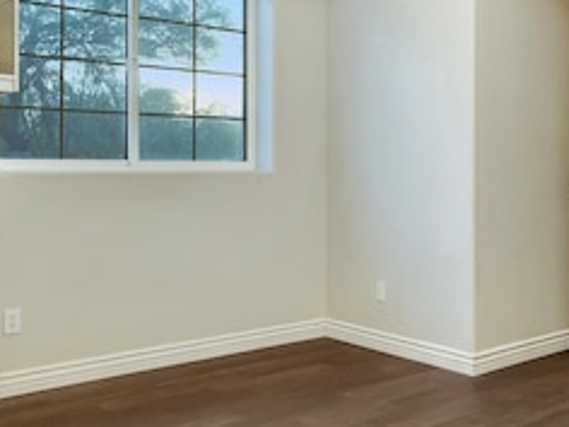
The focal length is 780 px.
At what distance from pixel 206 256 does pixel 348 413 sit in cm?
143

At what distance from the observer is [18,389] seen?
3.99m

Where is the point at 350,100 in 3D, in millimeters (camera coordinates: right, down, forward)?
(416, -684, 4707)

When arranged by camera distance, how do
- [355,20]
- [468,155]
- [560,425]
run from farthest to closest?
[355,20] > [468,155] > [560,425]

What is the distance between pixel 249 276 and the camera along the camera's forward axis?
183 inches

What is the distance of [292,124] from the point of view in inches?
188

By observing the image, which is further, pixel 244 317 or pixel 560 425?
pixel 244 317

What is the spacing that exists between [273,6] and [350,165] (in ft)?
3.39

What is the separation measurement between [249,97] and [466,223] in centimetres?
155

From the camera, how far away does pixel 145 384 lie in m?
4.08

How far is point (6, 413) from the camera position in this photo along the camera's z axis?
3721mm

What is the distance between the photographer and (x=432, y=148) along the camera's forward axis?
416 centimetres

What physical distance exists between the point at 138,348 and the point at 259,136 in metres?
1.38

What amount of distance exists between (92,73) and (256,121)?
37.5 inches

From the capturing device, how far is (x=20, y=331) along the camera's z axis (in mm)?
3999

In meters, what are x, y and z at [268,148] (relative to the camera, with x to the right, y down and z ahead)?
(-0.07, -0.39, 4.72)

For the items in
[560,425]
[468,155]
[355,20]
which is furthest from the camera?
[355,20]

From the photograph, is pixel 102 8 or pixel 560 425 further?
pixel 102 8

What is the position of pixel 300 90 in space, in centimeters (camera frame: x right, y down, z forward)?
(12, -74, 478)

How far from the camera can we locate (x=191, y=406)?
367cm

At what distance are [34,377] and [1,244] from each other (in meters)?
0.66

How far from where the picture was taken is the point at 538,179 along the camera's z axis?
4.21m

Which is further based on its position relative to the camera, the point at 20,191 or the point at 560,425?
the point at 20,191
